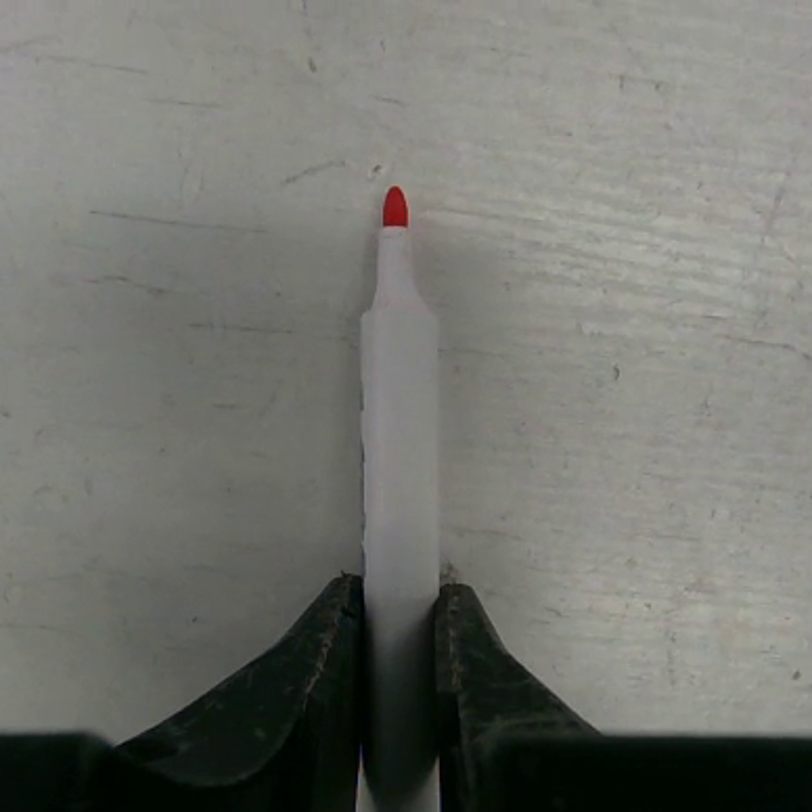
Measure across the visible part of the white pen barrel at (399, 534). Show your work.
Actual size ≈ 1.2 cm
Opposite edges: (363, 534), (438, 534)
Size in pixels = 438 − 363 = 75 px
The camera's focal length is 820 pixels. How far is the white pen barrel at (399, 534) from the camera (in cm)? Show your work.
Depth = focal length × actual size / size in pixels = 820 × 1.2 / 75 = 13.1 cm
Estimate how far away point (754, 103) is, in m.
0.131
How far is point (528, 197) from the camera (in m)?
0.135
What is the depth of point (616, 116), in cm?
13.2
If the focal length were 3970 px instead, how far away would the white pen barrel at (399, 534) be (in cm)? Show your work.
Depth = focal length × actual size / size in pixels = 3970 × 1.2 / 75 = 63.5 cm
